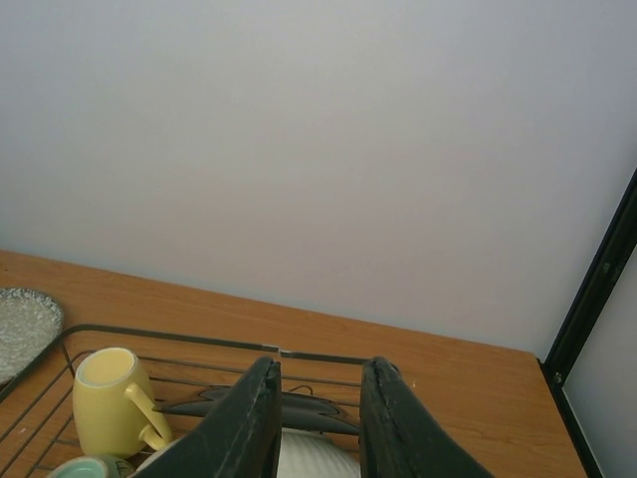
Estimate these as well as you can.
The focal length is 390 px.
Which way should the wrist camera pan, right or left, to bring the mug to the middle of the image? left
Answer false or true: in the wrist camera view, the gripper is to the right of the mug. true
